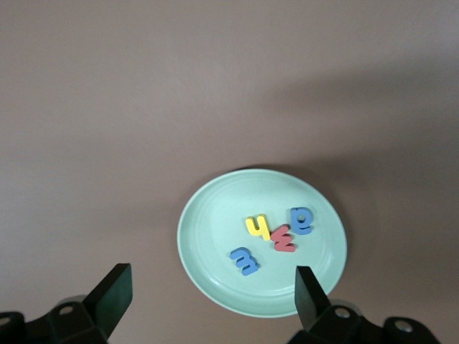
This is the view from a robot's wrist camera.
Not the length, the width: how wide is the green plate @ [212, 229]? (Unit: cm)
Around 19.8 centimeters.
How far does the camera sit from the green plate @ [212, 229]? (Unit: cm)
Around 35.6 centimeters.
